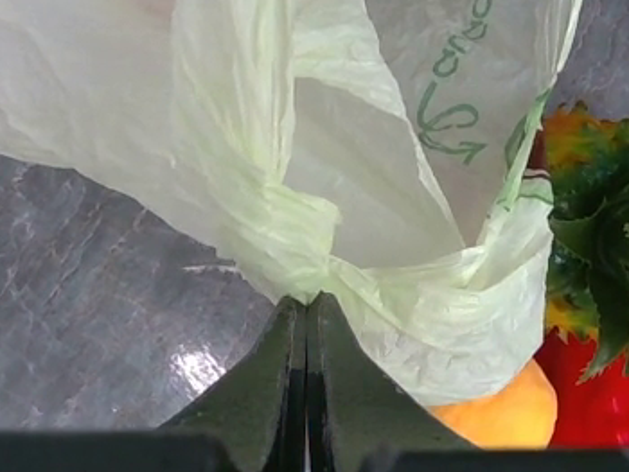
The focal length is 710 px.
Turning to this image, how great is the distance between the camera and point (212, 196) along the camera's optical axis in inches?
5.33

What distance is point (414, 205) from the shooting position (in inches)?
7.02

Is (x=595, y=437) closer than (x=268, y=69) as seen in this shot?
No

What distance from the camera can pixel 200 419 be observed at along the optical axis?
0.08 m

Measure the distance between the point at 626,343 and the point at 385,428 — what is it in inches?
6.98

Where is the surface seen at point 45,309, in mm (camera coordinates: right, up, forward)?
(-137, -38, 359)

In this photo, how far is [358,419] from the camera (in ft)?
0.27

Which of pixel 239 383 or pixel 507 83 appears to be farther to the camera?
pixel 507 83

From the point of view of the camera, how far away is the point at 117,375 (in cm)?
36.1

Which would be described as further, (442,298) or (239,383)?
(442,298)

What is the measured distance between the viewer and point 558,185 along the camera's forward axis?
26.3cm

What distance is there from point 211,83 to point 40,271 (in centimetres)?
25.8

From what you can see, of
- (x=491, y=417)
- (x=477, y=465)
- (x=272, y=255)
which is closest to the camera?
(x=477, y=465)

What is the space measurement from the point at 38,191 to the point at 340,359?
0.30m

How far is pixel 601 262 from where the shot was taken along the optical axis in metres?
0.24

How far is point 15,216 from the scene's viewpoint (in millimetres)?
359

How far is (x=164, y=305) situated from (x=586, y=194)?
8.36 inches

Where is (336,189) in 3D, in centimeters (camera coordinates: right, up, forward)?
(0.6, 1.2, 17.4)

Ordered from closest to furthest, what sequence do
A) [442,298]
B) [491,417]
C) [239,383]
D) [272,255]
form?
1. [239,383]
2. [272,255]
3. [442,298]
4. [491,417]

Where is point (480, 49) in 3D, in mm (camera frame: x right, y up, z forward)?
(50, 56, 209)

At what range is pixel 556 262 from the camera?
257mm

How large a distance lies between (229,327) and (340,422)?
289 mm

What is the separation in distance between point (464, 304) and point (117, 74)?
0.11 meters
